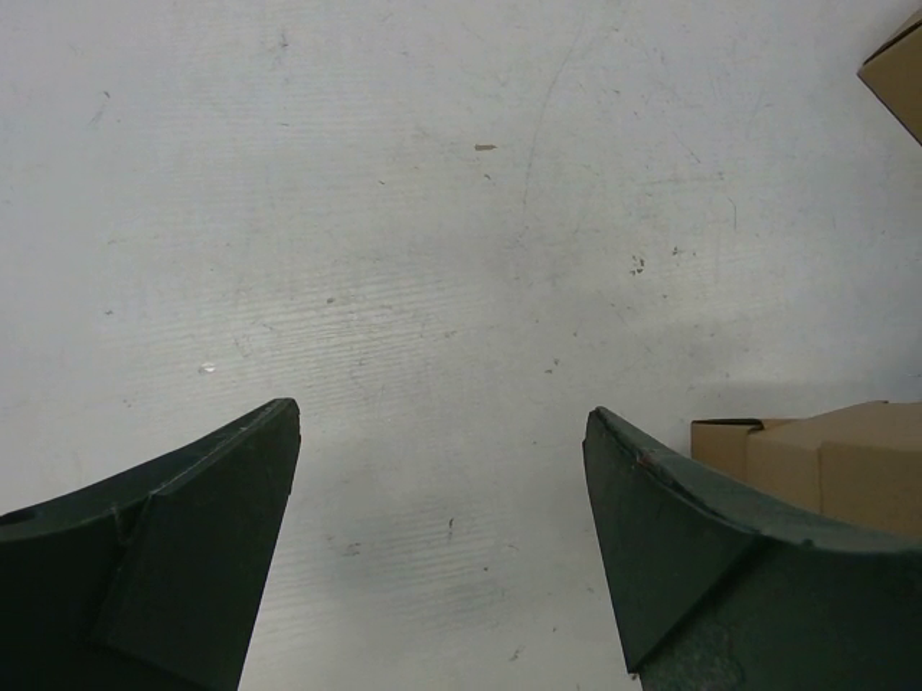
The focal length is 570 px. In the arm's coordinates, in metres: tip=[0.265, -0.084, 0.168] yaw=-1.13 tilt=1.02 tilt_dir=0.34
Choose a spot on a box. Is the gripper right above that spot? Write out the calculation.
Box: at (891, 72)
Where the gripper would land: (405, 419)
Offset right in the picture ≈ 0.294 m
Offset up in the picture ≈ 0.216 m
Picture right, in the arm's axes = (cos(yaw), sin(yaw)) = (cos(-1.13), sin(-1.13)) = (0.427, -0.904)
Picture up, in the arm's axes = (-sin(yaw), cos(yaw)) = (0.904, 0.427)
Move = offset right × picture right + offset up × picture up = 0.294 × (0.427, -0.904) + 0.216 × (0.904, 0.427) = (0.321, -0.174) m
New position = tip + move = (0.265, -0.084) + (0.321, -0.174) = (0.586, -0.258) m
Length of the move = √(0.321² + (-0.174)²) = 0.365 m
Lined up (within 0.02 m)? 0.365 ≥ 0.02, so no
